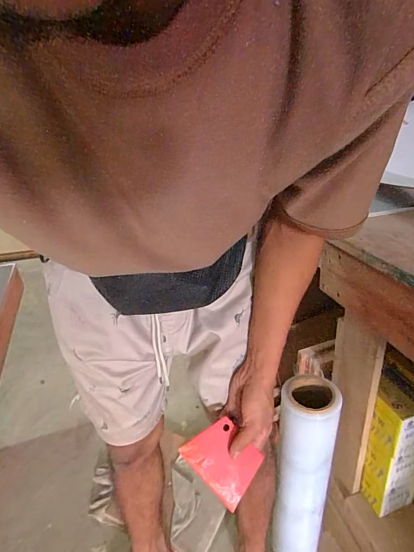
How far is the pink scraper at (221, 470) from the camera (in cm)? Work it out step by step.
Edge pixels: (180, 447), (236, 509)
True size ≈ 12.2 cm
Size in pixels = √((236 - 180)² + (509 - 447)²) = 84 px
Focal length ≈ 340 px
Depth = focal length × true size / size in pixels = 340 × 12.2 / 84 = 49.4 cm
